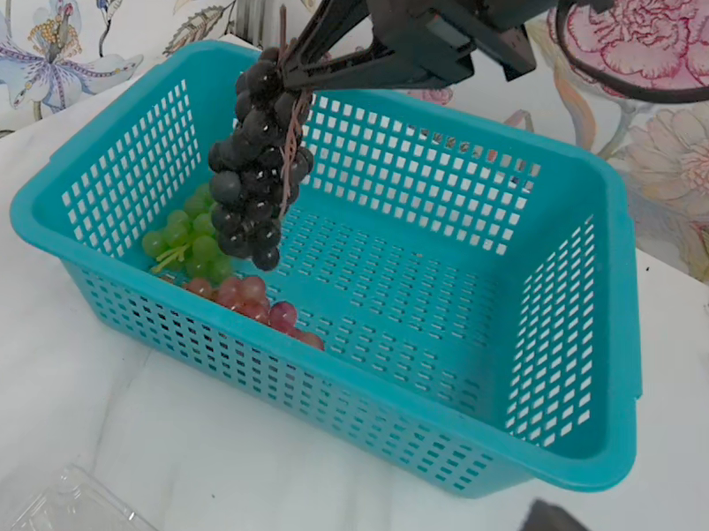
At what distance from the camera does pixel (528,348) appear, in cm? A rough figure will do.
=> Approx. 43 centimetres
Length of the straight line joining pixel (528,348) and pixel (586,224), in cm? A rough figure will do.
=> Approx. 9 centimetres
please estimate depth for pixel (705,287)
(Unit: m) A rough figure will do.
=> Approx. 0.56 metres
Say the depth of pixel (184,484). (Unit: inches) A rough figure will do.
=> Approx. 14 inches
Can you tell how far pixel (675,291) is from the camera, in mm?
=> Approx. 552 millimetres
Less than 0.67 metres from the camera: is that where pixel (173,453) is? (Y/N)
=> Y
